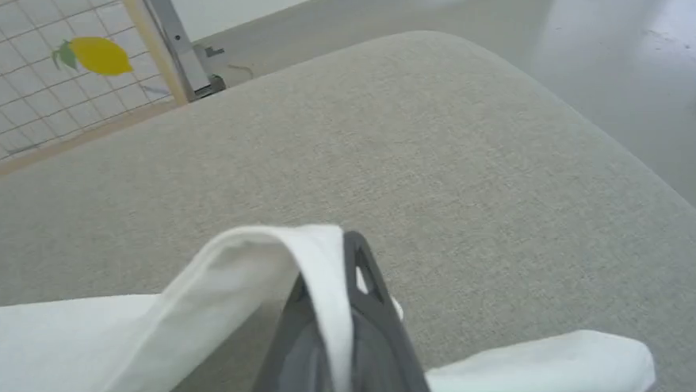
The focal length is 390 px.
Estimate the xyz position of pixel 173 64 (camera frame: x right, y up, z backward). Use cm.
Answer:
(-34.3, 25.8, -74.8)

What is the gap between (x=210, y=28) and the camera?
896mm

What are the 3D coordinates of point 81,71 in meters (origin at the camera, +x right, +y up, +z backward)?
(-0.485, 0.228, -0.677)

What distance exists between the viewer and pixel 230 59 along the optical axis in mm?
1006

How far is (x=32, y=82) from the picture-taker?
0.66 metres

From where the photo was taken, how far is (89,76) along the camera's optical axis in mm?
690

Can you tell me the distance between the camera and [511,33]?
3.406 feet

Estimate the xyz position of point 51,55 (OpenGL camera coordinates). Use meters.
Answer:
(-0.517, 0.245, -0.642)

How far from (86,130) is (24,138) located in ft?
0.36

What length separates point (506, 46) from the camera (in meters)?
1.02

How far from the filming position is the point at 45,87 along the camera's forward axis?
2.201 feet

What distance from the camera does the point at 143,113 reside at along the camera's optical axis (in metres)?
0.79

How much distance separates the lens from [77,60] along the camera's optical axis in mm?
664
